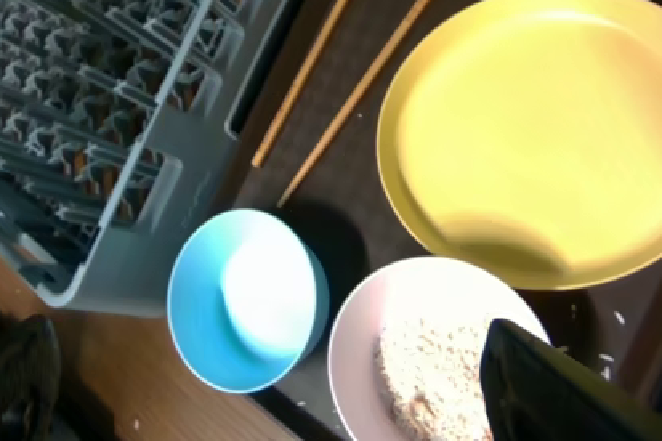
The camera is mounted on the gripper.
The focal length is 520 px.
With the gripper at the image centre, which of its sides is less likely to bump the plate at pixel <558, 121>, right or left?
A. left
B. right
A
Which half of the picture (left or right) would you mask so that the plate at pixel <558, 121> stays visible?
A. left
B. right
A
